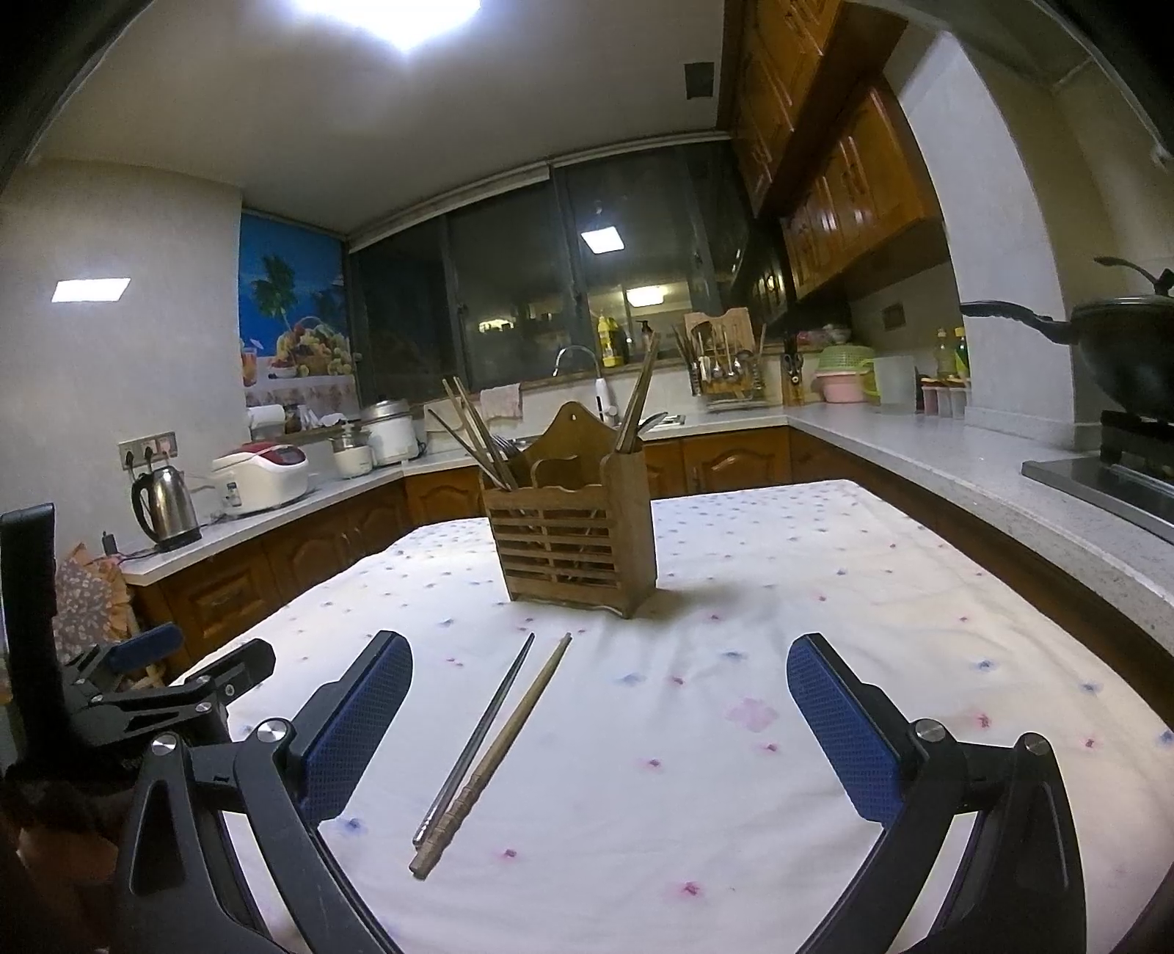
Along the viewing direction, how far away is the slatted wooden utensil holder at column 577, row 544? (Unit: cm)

About 38 cm from the camera.

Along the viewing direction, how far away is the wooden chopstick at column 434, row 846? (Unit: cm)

About 16 cm from the camera.

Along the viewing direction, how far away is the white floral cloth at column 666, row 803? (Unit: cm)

About 18 cm from the camera.

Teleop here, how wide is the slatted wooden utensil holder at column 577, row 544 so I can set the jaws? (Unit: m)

Around 0.15 m, I'd say.

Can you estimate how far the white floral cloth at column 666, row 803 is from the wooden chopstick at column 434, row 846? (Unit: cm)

Estimated: 11 cm.

